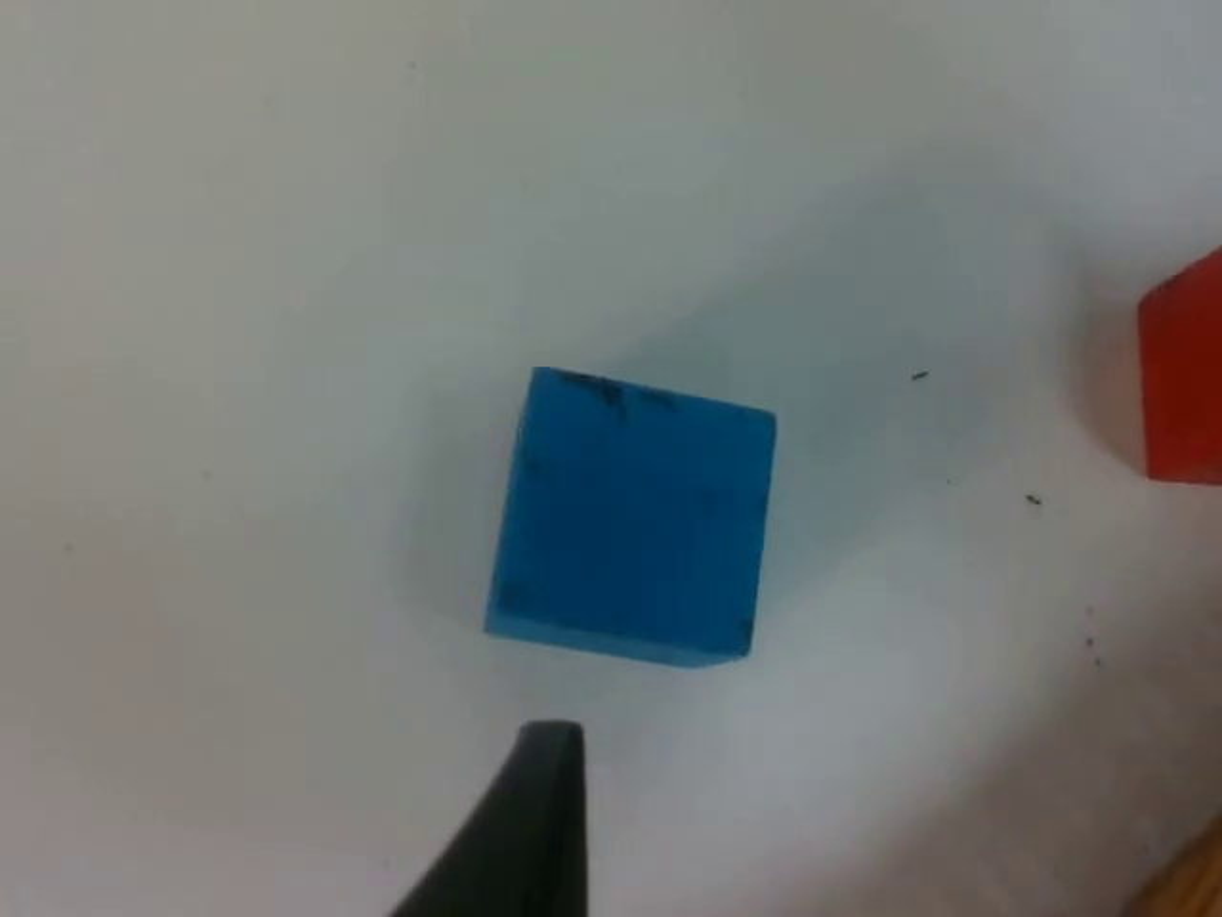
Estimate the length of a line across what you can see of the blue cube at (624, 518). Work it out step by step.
Actual size ~ 4.9 cm
Edges: (506, 499), (764, 542)
Apparent size = sqrt((764 - 506)**2 + (542 - 499)**2) = 262 px
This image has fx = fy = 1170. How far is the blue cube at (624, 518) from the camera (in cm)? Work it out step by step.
Depth = focal length * actual size / apparent size = 1170 * 4.9 / 262 = 21.9 cm
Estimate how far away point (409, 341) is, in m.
0.270
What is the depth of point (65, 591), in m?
0.247
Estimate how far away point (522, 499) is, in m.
0.215
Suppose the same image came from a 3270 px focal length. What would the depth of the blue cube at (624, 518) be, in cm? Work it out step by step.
Depth = focal length * actual size / apparent size = 3270 * 4.9 / 262 = 61.2 cm
